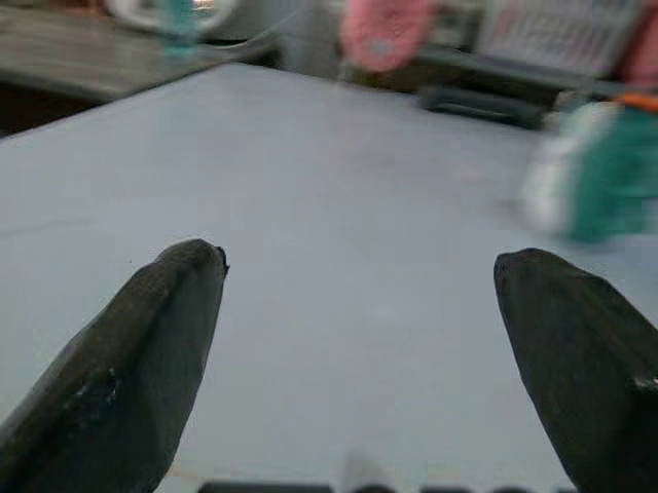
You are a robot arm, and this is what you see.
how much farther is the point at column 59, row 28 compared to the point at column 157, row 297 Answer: 808mm
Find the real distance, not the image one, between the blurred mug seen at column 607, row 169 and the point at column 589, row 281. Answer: 231mm
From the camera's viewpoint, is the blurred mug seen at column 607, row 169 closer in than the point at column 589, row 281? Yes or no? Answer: No
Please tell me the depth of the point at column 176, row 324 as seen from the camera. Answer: 71mm
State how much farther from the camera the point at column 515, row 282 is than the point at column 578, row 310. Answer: 23mm
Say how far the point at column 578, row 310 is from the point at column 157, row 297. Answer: 71mm
